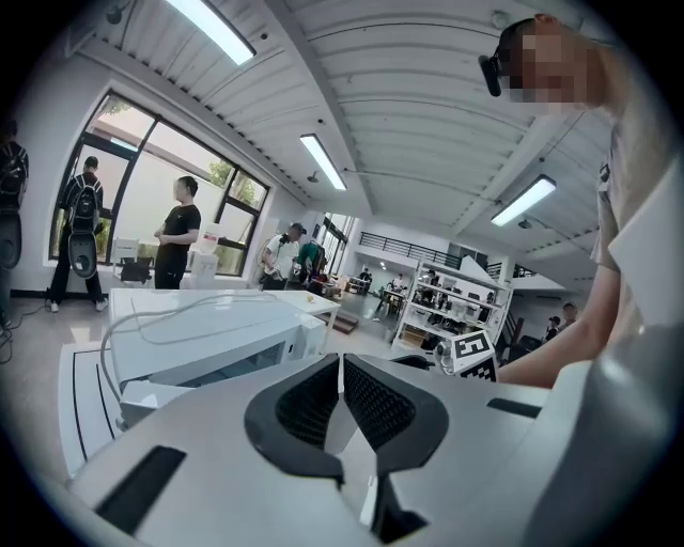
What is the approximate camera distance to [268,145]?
6.750ft

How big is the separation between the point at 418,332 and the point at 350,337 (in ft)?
4.064

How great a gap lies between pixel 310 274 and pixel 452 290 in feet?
11.079

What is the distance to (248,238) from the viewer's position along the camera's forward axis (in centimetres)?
309.2

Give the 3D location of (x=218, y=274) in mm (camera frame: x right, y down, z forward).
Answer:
(-2399, -24, 2731)

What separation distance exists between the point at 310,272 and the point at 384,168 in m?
3.132

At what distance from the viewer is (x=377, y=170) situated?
2146 mm

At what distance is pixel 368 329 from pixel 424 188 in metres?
2.841

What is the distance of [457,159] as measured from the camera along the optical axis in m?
1.380

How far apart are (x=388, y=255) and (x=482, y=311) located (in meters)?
2.444

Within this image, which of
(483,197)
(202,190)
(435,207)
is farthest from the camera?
(435,207)

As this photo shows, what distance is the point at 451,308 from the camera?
2.456 m

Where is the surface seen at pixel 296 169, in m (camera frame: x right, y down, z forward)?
(-0.846, -1.987, 2.675)

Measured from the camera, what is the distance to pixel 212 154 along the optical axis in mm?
1789

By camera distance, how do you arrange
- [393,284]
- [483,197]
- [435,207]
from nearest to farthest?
[483,197] → [435,207] → [393,284]

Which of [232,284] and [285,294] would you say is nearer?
[285,294]

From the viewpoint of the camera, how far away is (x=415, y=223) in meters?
3.149

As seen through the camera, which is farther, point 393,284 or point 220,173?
point 393,284

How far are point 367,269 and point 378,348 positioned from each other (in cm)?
230.7

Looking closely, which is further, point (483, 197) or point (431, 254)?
point (431, 254)

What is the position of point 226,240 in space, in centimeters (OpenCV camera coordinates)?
(-218.5, -65.1, 266.6)

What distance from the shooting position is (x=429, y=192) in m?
2.222

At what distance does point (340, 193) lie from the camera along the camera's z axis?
329.2 cm
